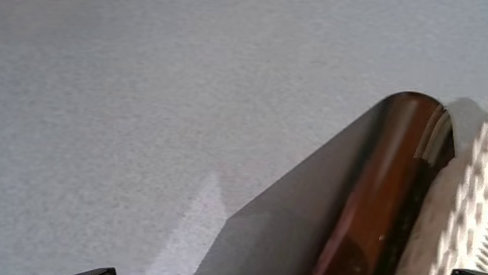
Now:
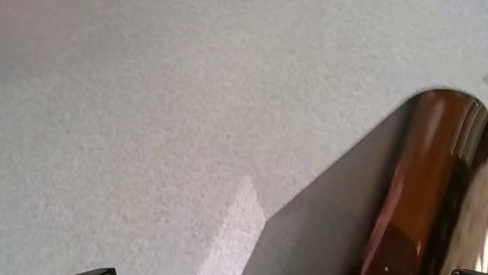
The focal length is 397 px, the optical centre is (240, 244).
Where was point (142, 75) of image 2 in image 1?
[117, 59]
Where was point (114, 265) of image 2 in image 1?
[66, 246]
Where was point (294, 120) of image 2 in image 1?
[264, 126]
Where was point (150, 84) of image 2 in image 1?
[124, 69]
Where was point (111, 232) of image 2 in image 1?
[66, 211]
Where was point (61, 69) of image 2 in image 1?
[31, 39]
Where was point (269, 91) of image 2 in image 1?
[242, 94]
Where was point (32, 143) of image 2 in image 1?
out of view
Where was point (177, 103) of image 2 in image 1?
[150, 92]
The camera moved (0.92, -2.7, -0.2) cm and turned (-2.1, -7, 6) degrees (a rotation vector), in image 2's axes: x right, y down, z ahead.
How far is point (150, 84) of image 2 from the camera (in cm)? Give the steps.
Same point in image 1: (124, 69)
Lens distortion: small
Without the rotation = (124, 69) rotated by (2.1, 7, -6) degrees = (156, 67)
Disparity in y = 67 - 84 = -17 px
Pixels from centre = 67 - 244 = -177 px
Depth = (focal length * move down - pixels from centre * move ahead) / disparity = (397 * (-2.7) - (-177) * (-0.2)) / (-17) = (-1071.9 - 35.4) / (-17) = -1107.3 / (-17) = 65.1 cm
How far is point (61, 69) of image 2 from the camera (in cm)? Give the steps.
Same point in image 1: (31, 39)
Lens distortion: small
Without the rotation = (31, 39) rotated by (2.1, 7, -6) degrees = (67, 52)
Disparity in y = 52 - 69 = -17 px
Pixels from centre = 52 - 244 = -192 px
Depth = (focal length * move down - pixels from centre * move ahead) / disparity = (397 * (-2.7) - (-192) * (-0.2)) / (-17) = (-1071.9 - 38.4) / (-17) = -1110.3 / (-17) = 65.3 cm
